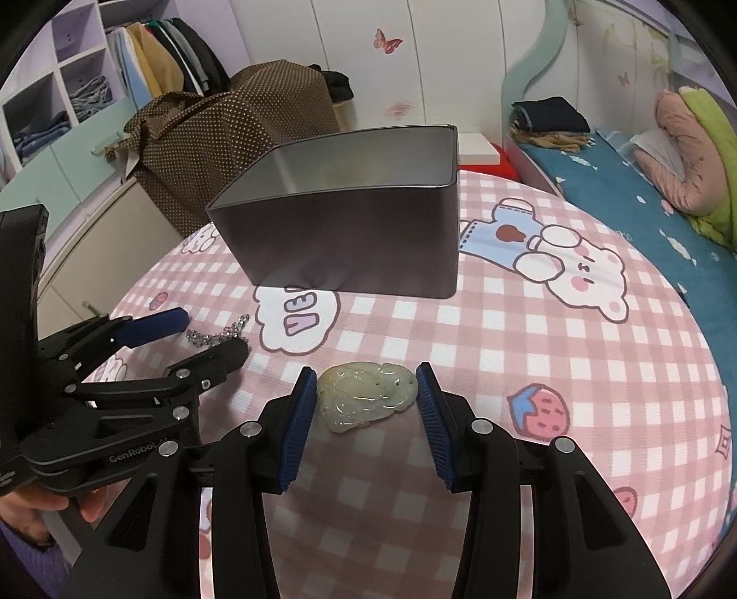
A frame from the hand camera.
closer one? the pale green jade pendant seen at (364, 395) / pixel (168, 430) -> pixel (168, 430)
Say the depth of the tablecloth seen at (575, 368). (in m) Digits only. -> 0.108
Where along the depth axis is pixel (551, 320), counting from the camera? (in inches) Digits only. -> 5.1
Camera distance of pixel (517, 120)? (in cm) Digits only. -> 86.8
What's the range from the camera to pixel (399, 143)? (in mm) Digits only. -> 162
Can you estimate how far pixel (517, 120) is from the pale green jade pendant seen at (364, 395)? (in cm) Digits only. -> 128.0
